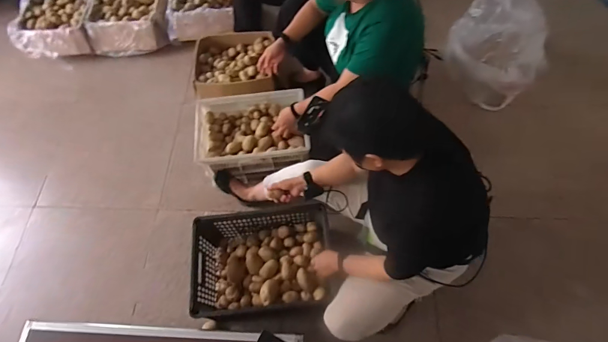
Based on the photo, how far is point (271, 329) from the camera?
4.173 feet

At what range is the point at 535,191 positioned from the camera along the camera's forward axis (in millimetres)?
1767

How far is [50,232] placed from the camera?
5.133ft

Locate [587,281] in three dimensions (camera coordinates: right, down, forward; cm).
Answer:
(122.9, 48.1, 150.9)

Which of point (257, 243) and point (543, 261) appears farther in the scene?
point (543, 261)

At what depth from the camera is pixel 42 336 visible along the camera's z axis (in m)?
1.13

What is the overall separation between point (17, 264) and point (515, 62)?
2544mm

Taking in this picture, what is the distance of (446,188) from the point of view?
2.978 feet

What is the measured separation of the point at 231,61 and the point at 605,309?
6.490 ft

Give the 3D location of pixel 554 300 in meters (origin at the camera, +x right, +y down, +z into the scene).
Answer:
(1.101, 0.571, 1.525)

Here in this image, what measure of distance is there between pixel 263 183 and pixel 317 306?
20.18 inches

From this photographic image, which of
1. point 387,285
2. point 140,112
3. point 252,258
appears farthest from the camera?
point 140,112

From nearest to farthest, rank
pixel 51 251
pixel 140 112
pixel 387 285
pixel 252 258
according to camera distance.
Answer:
pixel 387 285
pixel 252 258
pixel 51 251
pixel 140 112

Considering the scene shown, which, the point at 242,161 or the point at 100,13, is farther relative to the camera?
the point at 100,13

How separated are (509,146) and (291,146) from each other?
119.2cm

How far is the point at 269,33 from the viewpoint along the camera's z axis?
1.70 metres

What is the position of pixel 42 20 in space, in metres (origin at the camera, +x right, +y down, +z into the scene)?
(-1.318, -0.760, 1.741)

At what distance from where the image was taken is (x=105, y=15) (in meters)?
1.80

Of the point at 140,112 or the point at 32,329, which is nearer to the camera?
the point at 32,329

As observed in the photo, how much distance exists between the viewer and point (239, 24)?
5.552ft

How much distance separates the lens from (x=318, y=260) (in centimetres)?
115.6

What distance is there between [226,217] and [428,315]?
843 millimetres

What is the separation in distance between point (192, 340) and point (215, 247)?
33.3cm
